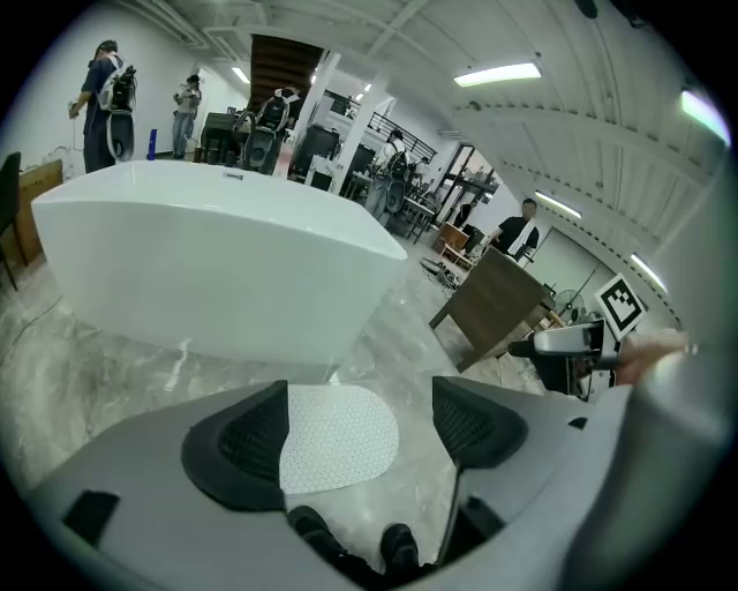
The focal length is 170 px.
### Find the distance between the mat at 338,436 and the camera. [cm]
52.9

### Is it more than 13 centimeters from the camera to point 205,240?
yep

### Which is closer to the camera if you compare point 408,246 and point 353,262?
point 353,262

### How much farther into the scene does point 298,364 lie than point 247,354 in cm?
11.1

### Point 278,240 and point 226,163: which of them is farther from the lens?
point 226,163

